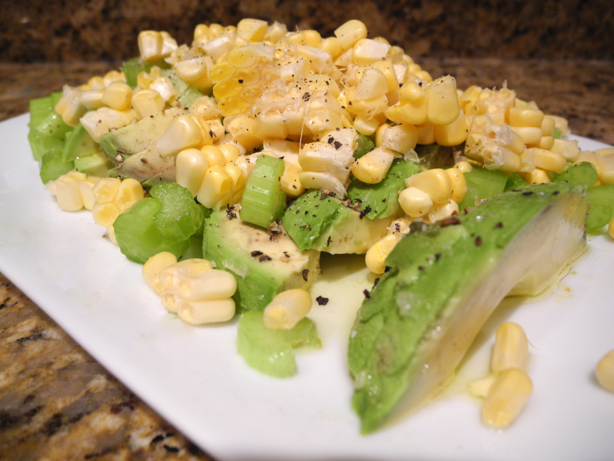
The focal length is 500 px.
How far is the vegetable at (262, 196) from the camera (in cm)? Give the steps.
Endpoints: (278, 158), (256, 224)
Physical size ≈ 2.1 cm
Size in the image = sqrt((278 - 256)^2 + (224 - 158)^2) = 70 px
Depth = focal length * physical size / size in the image = 500 * 2.1 / 70 = 15.0 cm
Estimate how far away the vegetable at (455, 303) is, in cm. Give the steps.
Endpoints: (352, 403), (581, 185)
Physical size ≈ 7.1 cm
Size in the image = sqrt((581 - 352)^2 + (403 - 185)^2) = 316 px
Depth = focal length * physical size / size in the image = 500 * 7.1 / 316 = 11.2 cm
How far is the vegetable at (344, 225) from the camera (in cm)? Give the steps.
Endpoints: (285, 210), (374, 243)
Physical size ≈ 2.1 cm
Size in the image = sqrt((374 - 285)^2 + (243 - 210)^2) = 95 px
Depth = focal length * physical size / size in the image = 500 * 2.1 / 95 = 11.1 cm
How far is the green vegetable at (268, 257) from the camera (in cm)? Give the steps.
Endpoints: (202, 252), (320, 252)
Physical size ≈ 2.8 cm
Size in the image = 320 - 202 = 118 px
Depth = focal length * physical size / size in the image = 500 * 2.8 / 118 = 11.9 cm
